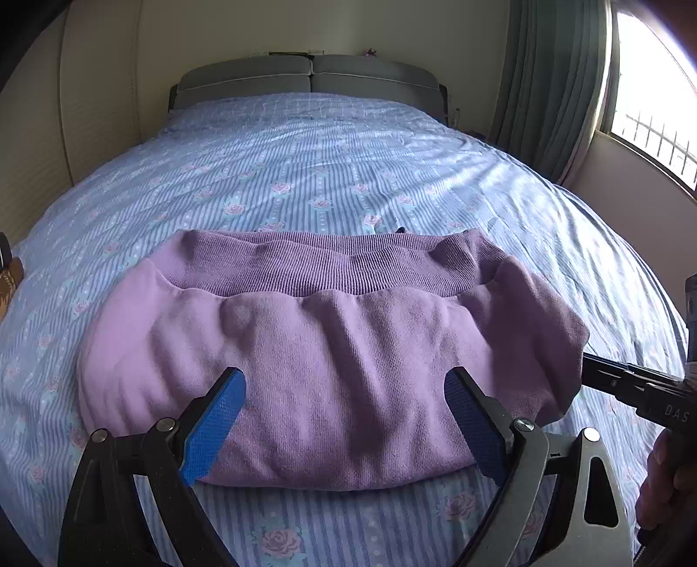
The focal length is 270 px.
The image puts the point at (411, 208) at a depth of 30.4cm.
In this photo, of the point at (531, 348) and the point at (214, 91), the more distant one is the point at (214, 91).
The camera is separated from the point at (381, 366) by 13.1cm.
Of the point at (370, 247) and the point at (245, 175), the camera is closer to the point at (370, 247).
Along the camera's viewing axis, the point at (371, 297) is 16.5cm out.
